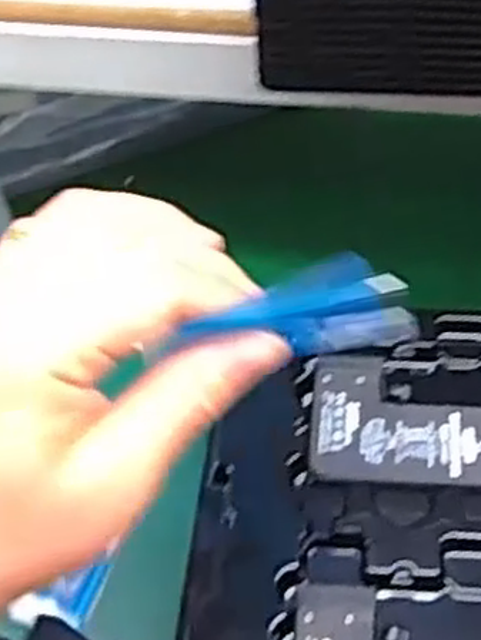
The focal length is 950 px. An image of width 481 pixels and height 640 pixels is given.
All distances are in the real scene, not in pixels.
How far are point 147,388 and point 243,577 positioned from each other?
5.40 inches

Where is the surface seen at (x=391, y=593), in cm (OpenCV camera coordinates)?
(5.8, 10.2, 37.6)

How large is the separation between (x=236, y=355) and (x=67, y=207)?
68mm

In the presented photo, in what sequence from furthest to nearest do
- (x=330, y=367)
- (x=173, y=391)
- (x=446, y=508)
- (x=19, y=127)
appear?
(x=19, y=127) → (x=330, y=367) → (x=446, y=508) → (x=173, y=391)

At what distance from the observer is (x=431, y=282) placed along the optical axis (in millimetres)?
622

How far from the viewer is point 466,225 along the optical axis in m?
0.658

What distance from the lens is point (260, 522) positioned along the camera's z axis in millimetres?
384

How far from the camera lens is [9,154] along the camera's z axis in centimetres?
67.3

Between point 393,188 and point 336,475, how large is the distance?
1.087ft

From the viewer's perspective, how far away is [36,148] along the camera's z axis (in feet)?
2.220

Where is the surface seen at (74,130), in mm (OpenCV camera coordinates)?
(-118, -136, 681)

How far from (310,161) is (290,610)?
0.393 m

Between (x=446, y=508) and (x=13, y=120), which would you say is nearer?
(x=446, y=508)

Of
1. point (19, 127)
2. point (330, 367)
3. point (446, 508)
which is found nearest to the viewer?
point (446, 508)

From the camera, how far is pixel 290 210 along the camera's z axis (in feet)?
2.285

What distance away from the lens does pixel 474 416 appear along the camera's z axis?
400mm

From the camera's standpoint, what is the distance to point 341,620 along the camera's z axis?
36.2 centimetres

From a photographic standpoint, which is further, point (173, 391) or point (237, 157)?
point (237, 157)

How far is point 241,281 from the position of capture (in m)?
0.277

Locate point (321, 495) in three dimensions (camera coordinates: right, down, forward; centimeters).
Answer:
(3.3, 6.8, 38.9)

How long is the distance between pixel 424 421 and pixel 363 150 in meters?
0.322

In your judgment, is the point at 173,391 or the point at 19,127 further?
the point at 19,127

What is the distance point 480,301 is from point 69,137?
310 mm
